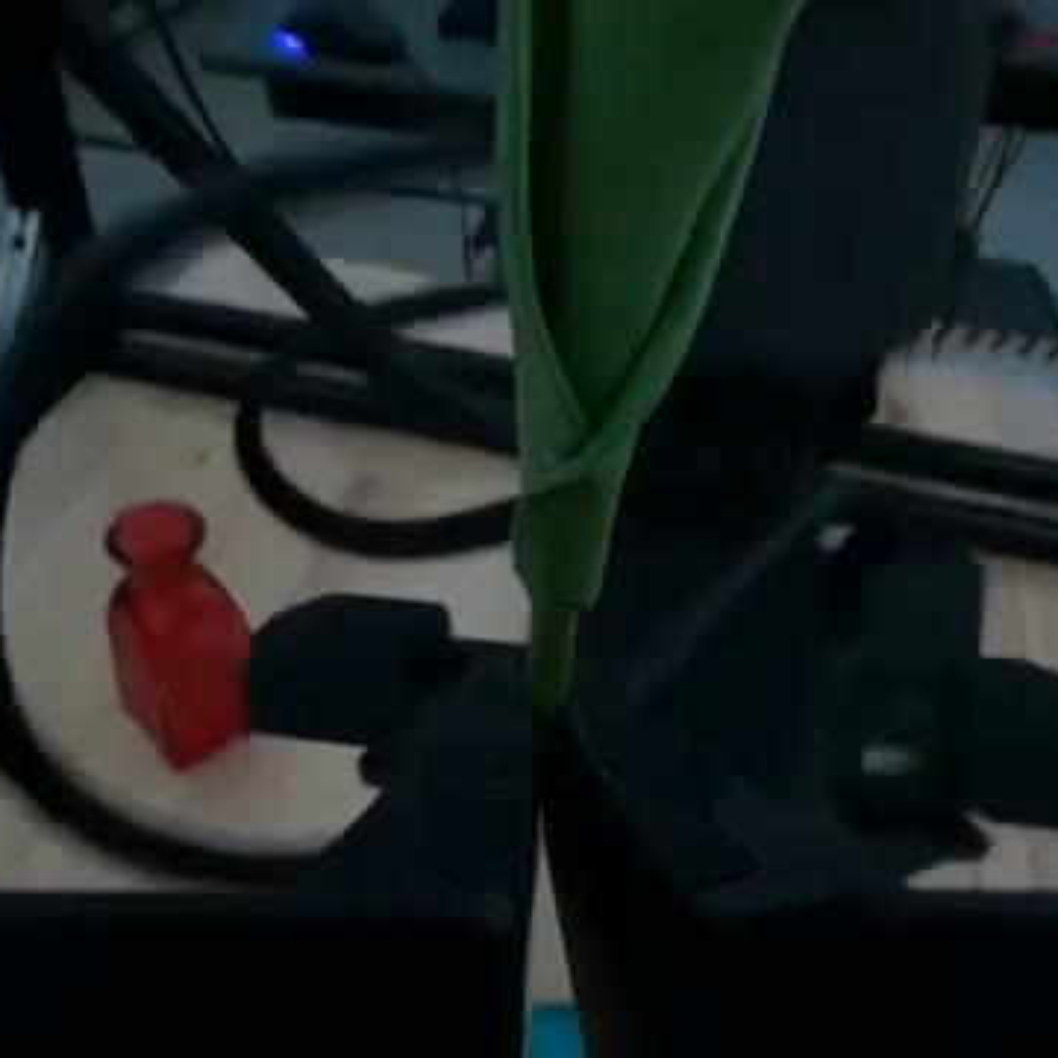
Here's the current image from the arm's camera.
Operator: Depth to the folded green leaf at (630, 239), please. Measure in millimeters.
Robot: Close to 79 millimeters.
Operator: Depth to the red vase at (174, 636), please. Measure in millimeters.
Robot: Close to 372 millimeters.
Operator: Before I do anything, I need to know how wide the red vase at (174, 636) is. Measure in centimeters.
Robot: I'd put it at 5.3 centimeters.
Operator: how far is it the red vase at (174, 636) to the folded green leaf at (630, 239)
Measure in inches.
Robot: Around 12.8 inches, point to point.
